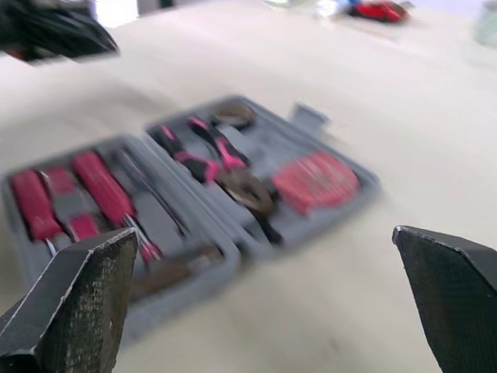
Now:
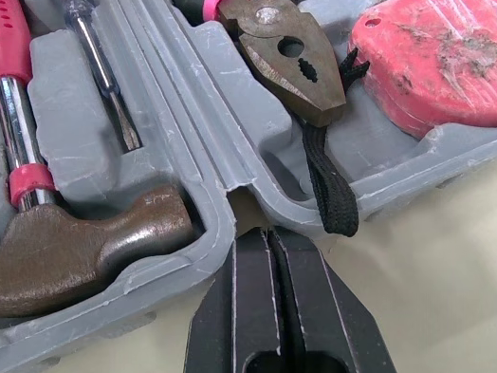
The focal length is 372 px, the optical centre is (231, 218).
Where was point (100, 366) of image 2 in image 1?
[190, 318]
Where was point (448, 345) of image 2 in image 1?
[331, 287]
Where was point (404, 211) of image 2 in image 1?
[306, 244]
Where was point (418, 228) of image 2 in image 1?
[313, 249]
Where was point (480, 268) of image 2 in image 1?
[339, 259]
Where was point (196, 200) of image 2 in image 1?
[221, 246]
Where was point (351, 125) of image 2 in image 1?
[278, 215]
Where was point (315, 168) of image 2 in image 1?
[265, 229]
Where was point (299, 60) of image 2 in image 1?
[252, 193]
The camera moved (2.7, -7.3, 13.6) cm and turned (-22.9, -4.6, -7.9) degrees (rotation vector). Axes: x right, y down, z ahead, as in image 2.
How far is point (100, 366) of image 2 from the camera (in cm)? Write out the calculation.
Same point in image 1: (190, 318)
Lens distortion: small
Corrected for the turn = (190, 318) rotated by (22.9, 4.6, 7.9) degrees = (218, 163)
Shift in y = 163 - 366 = -203 px
Pixels from centre = 163 - 218 = -55 px
Depth = (focal length · move down - pixels from centre · move ahead) / shift = (372 · (-7.3) - (-55) · 13.6) / (-203) = (-2715.6 - (-748)) / (-203) = -1967.6 / (-203) = 9.7 cm
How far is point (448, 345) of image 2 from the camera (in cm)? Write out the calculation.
Same point in image 1: (331, 287)
Lens distortion: small
Corrected for the turn = (331, 287) rotated by (22.9, 4.6, 7.9) degrees = (364, 152)
Shift in y = 152 - 345 = -193 px
Pixels from centre = 152 - 218 = -66 px
Depth = (focal length · move down - pixels from centre · move ahead) / shift = (372 · (-7.3) - (-66) · 13.6) / (-193) = (-2715.6 - (-897.6)) / (-193) = -1818 / (-193) = 9.4 cm
